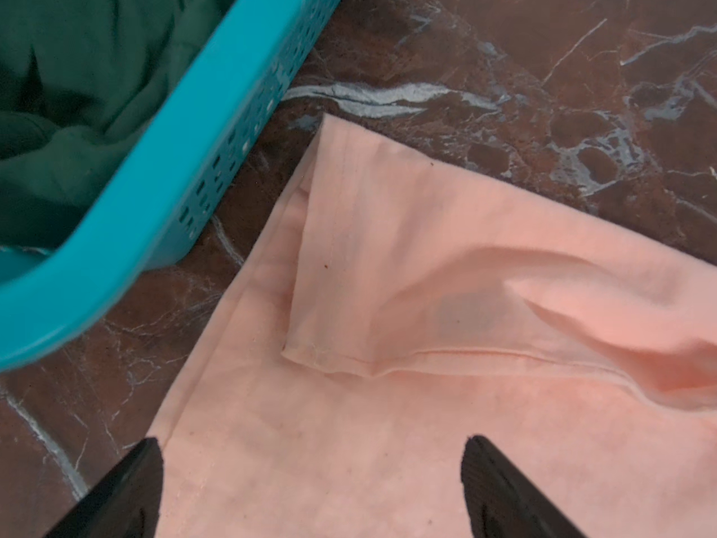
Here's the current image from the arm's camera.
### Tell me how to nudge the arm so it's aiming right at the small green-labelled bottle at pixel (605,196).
This image doesn't seem to have a small green-labelled bottle in it.

### Where in the image can you see the basket?
(184,142)

